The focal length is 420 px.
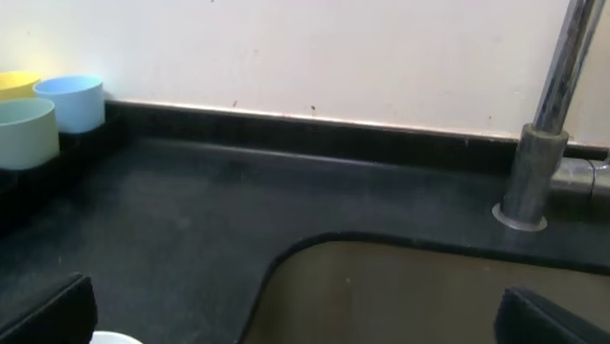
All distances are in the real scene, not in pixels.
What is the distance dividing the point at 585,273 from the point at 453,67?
229mm

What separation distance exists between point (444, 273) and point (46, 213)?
379 mm

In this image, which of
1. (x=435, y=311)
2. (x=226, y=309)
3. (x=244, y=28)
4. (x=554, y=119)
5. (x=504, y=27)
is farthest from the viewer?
(x=244, y=28)

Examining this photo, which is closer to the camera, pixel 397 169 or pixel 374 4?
pixel 374 4

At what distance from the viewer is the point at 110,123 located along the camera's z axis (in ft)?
1.643

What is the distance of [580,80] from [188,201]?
42.3 centimetres

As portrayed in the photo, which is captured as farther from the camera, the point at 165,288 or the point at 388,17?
the point at 388,17

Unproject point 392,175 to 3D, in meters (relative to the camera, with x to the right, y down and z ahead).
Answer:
(0.098, 0.004, 0.468)

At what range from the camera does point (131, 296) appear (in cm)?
31.1

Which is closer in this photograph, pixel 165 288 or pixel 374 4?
pixel 165 288

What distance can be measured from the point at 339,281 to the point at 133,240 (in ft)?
0.613

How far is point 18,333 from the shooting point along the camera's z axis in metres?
0.072

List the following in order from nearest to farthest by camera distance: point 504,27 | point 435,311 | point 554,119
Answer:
1. point 554,119
2. point 435,311
3. point 504,27

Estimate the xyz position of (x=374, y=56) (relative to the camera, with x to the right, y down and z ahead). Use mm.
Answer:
(76, -126, 451)

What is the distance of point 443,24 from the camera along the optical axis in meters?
0.424

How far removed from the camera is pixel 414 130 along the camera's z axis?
18.53 inches

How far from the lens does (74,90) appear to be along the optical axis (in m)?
0.500

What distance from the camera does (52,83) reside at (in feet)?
1.609

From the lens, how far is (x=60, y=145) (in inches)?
17.85

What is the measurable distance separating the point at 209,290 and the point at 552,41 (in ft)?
1.318

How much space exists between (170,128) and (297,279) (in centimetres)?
27.5

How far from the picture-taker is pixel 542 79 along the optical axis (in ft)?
1.416

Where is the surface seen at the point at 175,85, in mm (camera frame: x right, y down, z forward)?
(-161, -108, 513)
